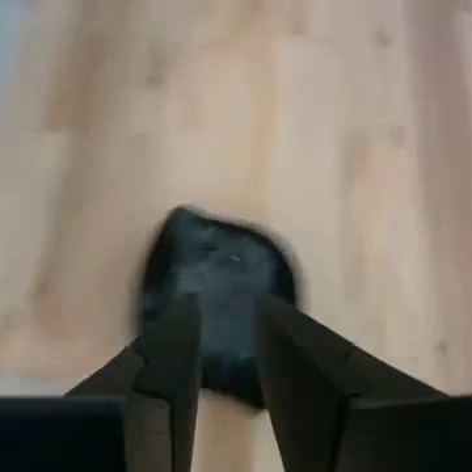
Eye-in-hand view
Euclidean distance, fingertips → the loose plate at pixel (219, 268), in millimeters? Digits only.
121

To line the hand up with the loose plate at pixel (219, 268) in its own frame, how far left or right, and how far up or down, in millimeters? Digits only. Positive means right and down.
[5, 37]

